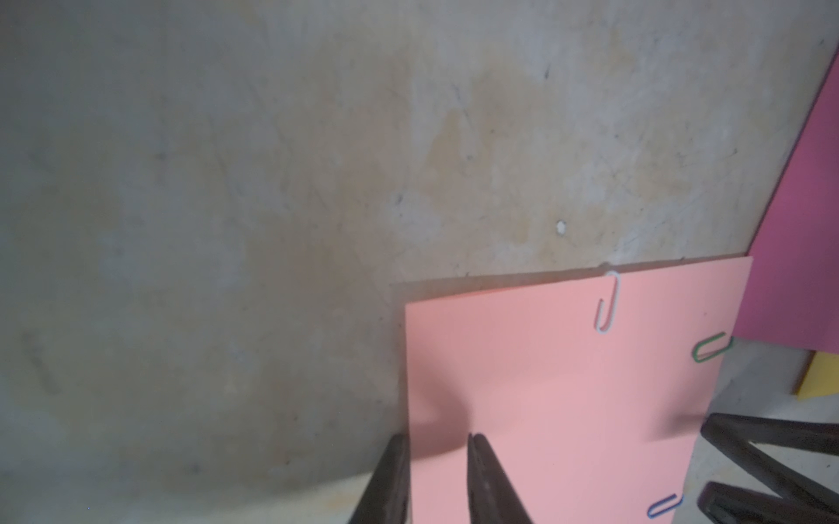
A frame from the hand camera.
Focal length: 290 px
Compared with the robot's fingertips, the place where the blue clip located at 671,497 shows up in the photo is lower.
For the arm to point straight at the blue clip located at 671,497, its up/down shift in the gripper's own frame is 7.6 cm down.
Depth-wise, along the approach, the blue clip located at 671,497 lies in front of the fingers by 2.5 cm.
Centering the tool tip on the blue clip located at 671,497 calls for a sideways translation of 12.6 cm right.
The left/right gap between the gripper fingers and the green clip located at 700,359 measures 11.7 cm right.
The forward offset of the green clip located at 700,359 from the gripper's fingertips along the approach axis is 3.6 cm.
